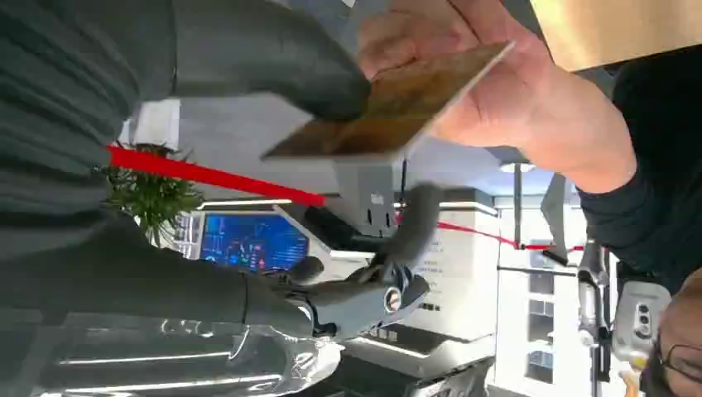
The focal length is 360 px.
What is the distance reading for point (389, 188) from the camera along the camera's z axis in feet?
4.223

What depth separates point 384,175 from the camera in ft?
4.193

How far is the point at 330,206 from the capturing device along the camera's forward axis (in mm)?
1257

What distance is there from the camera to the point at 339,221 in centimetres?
119.7

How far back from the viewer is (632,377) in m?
1.462

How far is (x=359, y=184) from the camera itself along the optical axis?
3.913 ft

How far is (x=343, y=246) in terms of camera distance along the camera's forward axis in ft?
3.456

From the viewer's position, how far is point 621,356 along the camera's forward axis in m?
1.487

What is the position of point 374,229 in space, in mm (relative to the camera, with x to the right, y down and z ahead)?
(77, 95, 1199)

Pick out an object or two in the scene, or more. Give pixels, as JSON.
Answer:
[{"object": "card", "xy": [398, 102]}]
